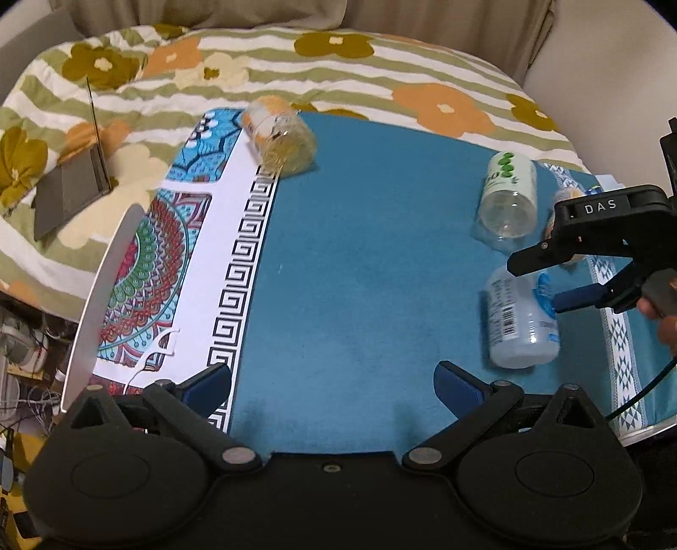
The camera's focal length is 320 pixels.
Would you say the surface at (89, 332) lies more than 10 centimetres from where the camera is? Answer yes or no. Yes
what depth is the surface at (503, 329) at
Give it in centimetres. Just the number. 21.5
please estimate depth for the surface at (122, 426)
Give it in centimetres. Just the number. 6.5
Is the surface at (455, 294) located more distant from the camera compared to the surface at (307, 29)? Answer yes or no. No
i need the depth for the surface at (276, 332)
Give it in centimetres. Just the number. 24.4
The surface at (353, 430): more than 11 centimetres from the lens or not? Answer yes or no. Yes
If you measured straight from the surface at (307, 29) to the surface at (353, 430) with a ruler, what would you get, in centimetres? Just the number. 127.2
